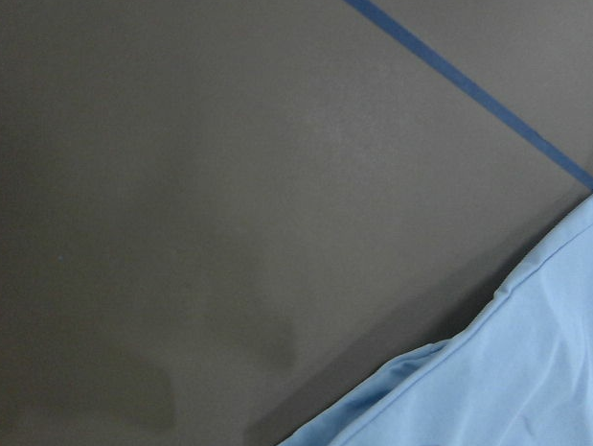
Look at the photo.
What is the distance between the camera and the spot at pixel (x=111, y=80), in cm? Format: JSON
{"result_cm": 17.2}

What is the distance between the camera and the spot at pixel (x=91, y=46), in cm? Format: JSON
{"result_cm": 17.0}

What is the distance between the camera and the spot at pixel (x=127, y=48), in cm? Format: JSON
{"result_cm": 17.6}

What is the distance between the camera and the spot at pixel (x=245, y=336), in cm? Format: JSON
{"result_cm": 18.6}

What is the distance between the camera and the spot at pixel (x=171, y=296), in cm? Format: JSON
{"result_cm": 17.4}

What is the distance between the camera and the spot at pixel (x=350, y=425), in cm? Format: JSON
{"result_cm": 20.2}

